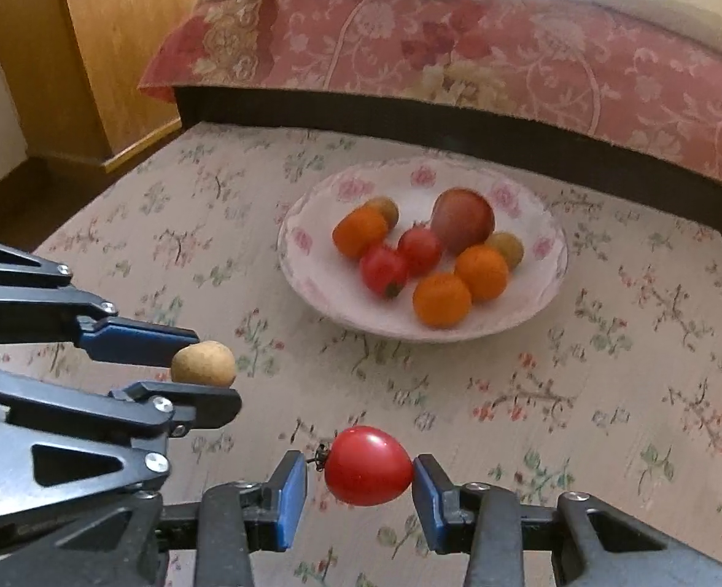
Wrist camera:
Tell me how far it is between the tomato seen at 368,465 and the point at 523,75. Give it in cm. Roughly is fine. Just the number.
34
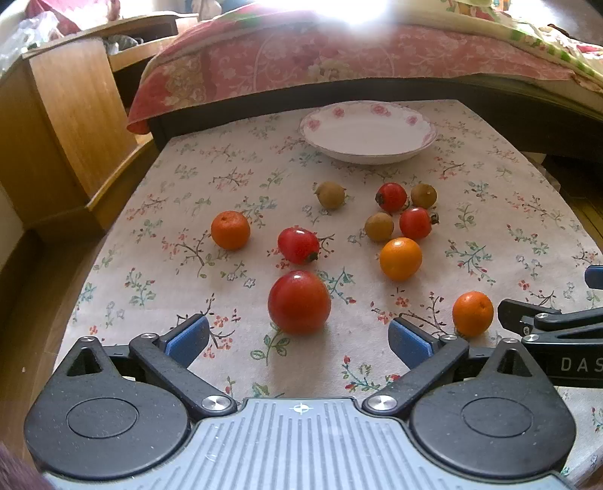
Tell me how far it is between the white dish seen at 368,130 and the pink quilt seen at 302,57. Give it in cm. Roughly is fine. Just the number.
19
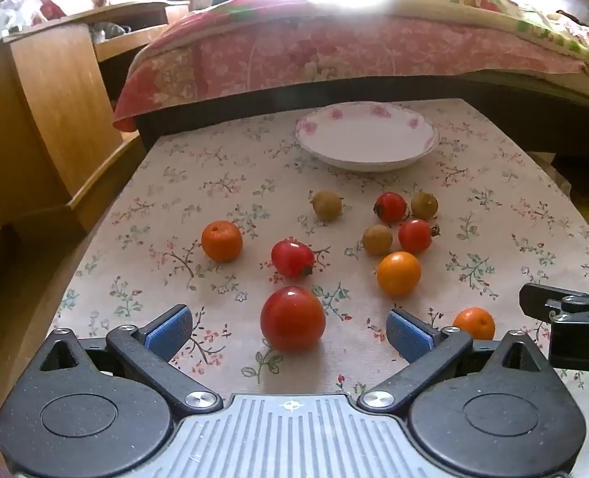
Tell me how far it is between the bed seen at 333,48 and the point at 413,185. Give it in cm. Roughly is fine. Just the number.
28
